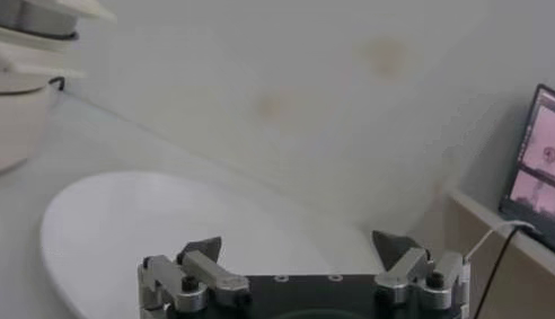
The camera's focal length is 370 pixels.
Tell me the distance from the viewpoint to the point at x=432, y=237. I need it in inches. 30.6
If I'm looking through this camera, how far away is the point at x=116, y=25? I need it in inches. 26.1
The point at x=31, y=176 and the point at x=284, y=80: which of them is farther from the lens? point at x=284, y=80
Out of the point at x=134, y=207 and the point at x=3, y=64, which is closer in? point at x=3, y=64
